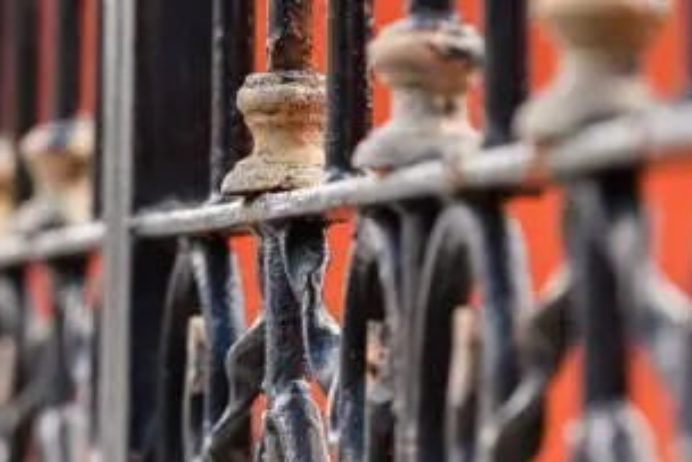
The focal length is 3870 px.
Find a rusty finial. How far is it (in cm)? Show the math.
Location: (424, 92)
Endpoints: (401, 167), (442, 19)
Span in pixels = sqrt((442 - 401)**2 + (167 - 19)**2) = 154 px
True span ~ 5.6 cm
Depth = focal length * true span / span in pixels = 3870 * 5.6 / 154 = 140.7 cm
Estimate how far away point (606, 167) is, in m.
1.246
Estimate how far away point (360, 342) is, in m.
1.447
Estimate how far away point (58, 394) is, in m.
1.799
